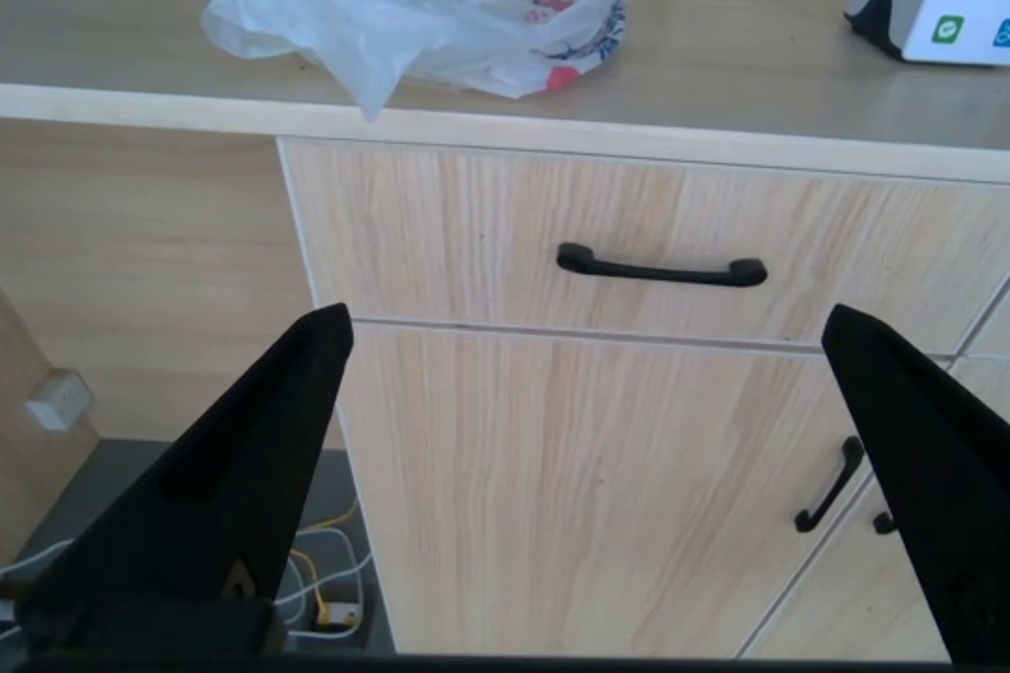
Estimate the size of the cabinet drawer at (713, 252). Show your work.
Physical size ≈ 42.0 cm
Opposite edges: (302, 226), (1007, 271)
Size in pixels = √((1007 - 302)² + (271 - 226)²) = 706 px
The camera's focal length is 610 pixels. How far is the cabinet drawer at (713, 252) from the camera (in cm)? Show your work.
Distance from the camera = focal length · physical size / size in pixels = 610 · 42.0 / 706 = 36.3 cm
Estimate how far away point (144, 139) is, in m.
0.842
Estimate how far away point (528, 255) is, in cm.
38.4
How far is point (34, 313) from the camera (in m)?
1.059
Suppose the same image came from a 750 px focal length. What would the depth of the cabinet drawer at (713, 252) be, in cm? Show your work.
Distance from the camera = focal length · physical size / size in pixels = 750 · 42.0 / 706 = 44.6 cm
